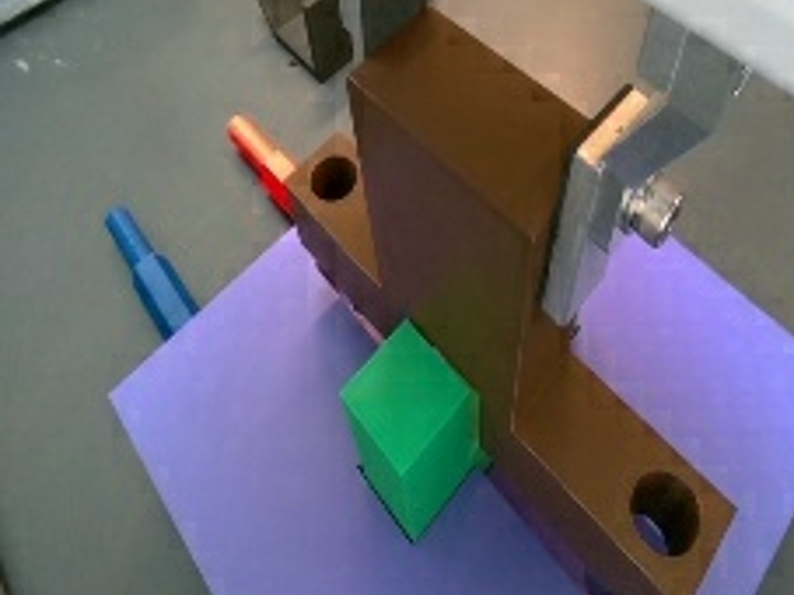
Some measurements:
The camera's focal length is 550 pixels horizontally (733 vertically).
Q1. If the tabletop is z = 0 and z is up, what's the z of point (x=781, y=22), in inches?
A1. 9

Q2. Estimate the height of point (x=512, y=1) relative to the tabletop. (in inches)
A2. 0

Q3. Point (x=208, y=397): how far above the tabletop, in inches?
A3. 2

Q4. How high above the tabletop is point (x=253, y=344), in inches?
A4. 2

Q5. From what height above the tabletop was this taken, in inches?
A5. 10

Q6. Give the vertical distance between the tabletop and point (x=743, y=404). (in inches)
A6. 2

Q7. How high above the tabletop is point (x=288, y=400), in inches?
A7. 2

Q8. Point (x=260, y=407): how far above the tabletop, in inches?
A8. 2

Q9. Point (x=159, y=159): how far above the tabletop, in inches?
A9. 0

